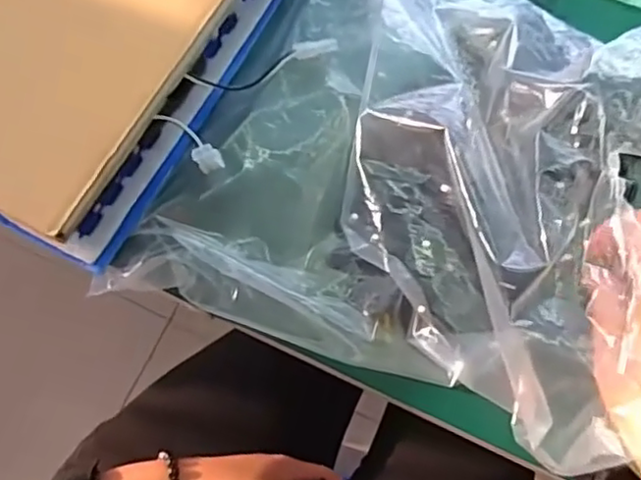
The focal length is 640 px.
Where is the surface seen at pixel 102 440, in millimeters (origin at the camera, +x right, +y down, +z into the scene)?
(-174, 159, 510)

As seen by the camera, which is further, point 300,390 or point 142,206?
point 300,390

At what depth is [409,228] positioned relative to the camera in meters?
0.312

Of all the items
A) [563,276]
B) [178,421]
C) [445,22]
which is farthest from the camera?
[178,421]

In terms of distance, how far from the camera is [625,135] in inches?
12.05

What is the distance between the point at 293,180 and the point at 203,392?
0.917 ft

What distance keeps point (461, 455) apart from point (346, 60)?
374 mm

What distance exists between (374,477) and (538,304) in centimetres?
32.3

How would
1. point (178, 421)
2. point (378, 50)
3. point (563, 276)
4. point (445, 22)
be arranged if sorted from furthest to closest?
point (178, 421) → point (445, 22) → point (378, 50) → point (563, 276)

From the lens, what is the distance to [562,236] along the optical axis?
28.5cm

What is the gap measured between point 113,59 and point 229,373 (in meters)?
0.283

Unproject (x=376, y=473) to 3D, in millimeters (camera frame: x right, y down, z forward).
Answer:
(46, 196, 555)

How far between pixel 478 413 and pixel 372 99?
0.165 metres

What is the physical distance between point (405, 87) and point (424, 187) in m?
0.056

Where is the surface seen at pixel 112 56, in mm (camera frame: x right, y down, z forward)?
(-141, -125, 425)

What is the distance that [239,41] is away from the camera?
39.0 cm

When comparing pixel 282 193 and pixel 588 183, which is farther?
pixel 282 193

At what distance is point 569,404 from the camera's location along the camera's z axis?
32.3cm

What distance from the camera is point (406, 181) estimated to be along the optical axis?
1.040 feet

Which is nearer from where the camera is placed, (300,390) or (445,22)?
(445,22)

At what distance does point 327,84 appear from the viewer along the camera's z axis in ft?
1.197

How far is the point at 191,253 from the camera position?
33.6 cm

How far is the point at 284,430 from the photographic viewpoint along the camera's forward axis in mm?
569
